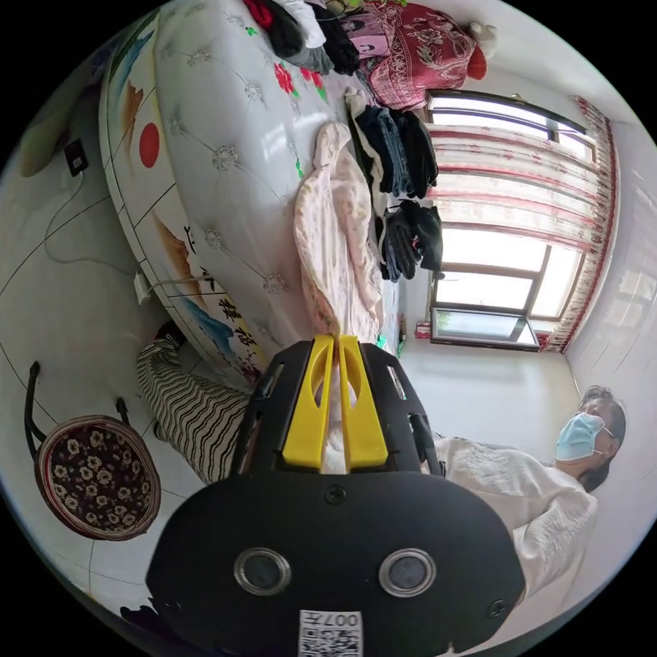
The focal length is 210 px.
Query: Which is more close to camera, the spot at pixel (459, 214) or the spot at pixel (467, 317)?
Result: the spot at pixel (459, 214)
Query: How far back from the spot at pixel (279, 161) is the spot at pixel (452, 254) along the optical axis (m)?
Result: 2.0 m
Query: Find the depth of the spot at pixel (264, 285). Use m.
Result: 0.3 m
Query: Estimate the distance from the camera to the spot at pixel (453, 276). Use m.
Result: 2.5 m
